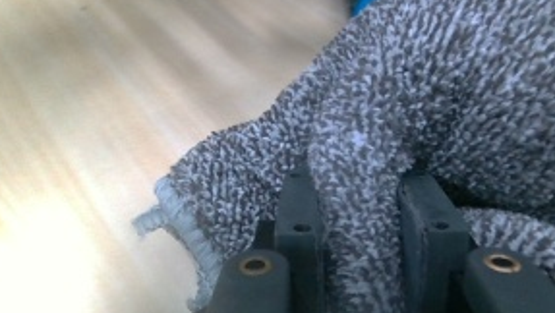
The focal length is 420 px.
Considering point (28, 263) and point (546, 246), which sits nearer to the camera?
point (546, 246)

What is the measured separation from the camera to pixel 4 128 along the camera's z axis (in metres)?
0.18

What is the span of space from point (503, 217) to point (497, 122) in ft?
0.06

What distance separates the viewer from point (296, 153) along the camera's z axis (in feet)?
0.33

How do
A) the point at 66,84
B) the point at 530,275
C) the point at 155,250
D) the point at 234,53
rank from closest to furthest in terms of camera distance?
the point at 530,275, the point at 155,250, the point at 234,53, the point at 66,84

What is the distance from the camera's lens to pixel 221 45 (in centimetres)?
16.5

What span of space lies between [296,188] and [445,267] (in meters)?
0.03

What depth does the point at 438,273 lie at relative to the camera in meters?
0.07

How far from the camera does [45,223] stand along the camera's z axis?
15.4 cm

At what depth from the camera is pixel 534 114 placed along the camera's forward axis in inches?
3.05

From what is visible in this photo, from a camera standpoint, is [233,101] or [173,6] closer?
[233,101]

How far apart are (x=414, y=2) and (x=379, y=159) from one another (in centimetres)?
3.3

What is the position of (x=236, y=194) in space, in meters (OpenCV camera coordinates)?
(-0.009, 0.009, 0.099)

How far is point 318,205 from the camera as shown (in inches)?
3.19

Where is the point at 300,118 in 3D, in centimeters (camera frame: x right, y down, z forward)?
(0.6, -0.9, 10.5)

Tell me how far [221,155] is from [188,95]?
0.06 metres

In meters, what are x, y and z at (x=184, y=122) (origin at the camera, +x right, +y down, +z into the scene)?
(-0.032, -0.012, 0.154)

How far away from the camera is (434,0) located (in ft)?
0.28

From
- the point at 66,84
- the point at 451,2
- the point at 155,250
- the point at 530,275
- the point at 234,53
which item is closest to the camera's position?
the point at 530,275

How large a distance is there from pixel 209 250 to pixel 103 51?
123 millimetres

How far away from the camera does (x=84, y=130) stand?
0.549ft

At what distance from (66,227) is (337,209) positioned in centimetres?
10.9

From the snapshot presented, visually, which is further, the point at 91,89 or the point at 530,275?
the point at 91,89
